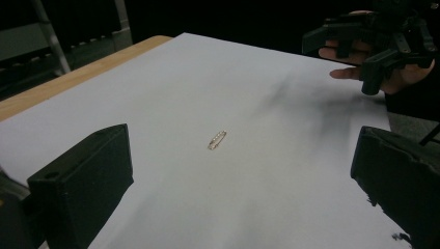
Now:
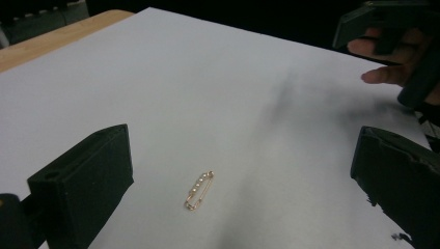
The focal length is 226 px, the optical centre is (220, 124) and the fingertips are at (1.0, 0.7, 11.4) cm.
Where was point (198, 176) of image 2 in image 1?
[217, 132]
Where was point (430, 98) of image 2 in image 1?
[384, 87]
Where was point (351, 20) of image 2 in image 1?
[310, 36]
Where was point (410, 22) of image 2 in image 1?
[354, 36]
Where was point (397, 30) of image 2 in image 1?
[348, 41]
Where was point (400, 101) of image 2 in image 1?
[362, 91]
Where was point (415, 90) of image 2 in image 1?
[370, 83]
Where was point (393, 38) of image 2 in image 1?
[346, 47]
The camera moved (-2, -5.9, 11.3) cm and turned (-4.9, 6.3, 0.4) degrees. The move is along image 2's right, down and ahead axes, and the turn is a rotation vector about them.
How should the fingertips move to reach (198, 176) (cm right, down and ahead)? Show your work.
Same point in image 1: (217, 132)
Lens distortion: small
Without the rotation = (217, 132) rotated by (4.9, -6.3, -0.4) degrees = (192, 113)
Shift in y = 113 - 176 = -63 px
Pixels from centre = 113 - 124 = -11 px
Depth = (focal length * move down - pixels from centre * move ahead) / shift = (226 * (-5.9) - (-11) * 11.3) / (-63) = (-1333.4 - (-124.3)) / (-63) = -1209.1 / (-63) = 19.2 cm
Right of the camera = (x - centre x) * depth / focal length = (198 - 220) * 19.2 / 226 = -1.9 cm
Down from the camera = (y - centre y) * depth / focal length = (176 - 124) * 19.2 / 226 = 4.4 cm
From the fingertips = (right, down, depth) - fingertips = (-1.9, 4.4, 19.2) - (1.0, 0.7, 11.4) = (-2.9, 3.7, 7.8) cm
If I closed now, would that point be between the fingertips? no
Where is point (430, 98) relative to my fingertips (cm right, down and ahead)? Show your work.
Same point in image 1: (384, 87)
Lens distortion: small
Without the rotation = (384, 87) rotated by (4.9, -6.3, -0.4) degrees = (351, 69)
Shift in x = 351 - 430 = -79 px
Pixels from centre = 351 - 220 = 131 px
Depth = (focal length * move right - pixels from centre * move ahead) / shift = (226 * (-2) - 131 * 11.3) / (-79) = (-452 - 1480.3) / (-79) = -1932.3 / (-79) = 24.5 cm
Right of the camera: about 23.0 cm
Down from the camera: about -2.9 cm
From the fingertips = (right, down, depth) - fingertips = (23.0, -2.9, 24.5) - (1.0, 0.7, 11.4) = (22.0, -3.6, 13.1) cm
If I closed now, would that point be between the fingertips? no
